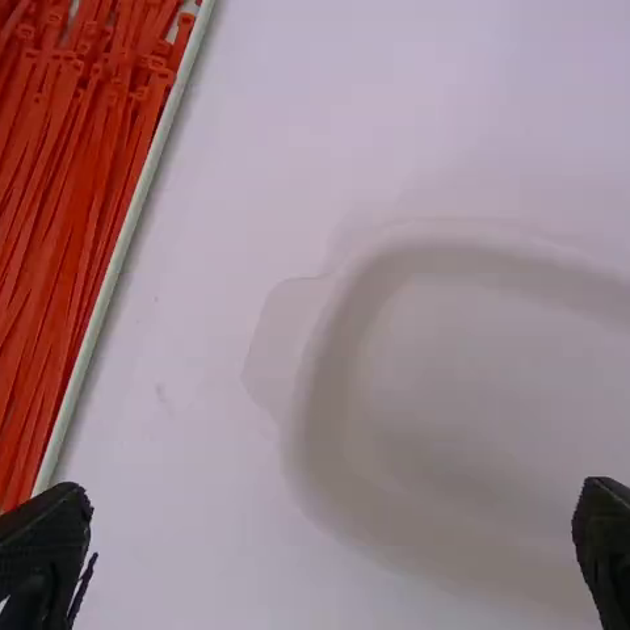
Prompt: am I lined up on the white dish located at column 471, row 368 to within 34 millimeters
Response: No.

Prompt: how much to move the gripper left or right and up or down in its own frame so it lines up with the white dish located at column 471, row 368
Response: Right: 64 millimeters, then down: 53 millimeters.

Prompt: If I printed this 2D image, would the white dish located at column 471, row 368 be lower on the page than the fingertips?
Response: No.

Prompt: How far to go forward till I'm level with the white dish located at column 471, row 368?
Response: ~139 millimeters.

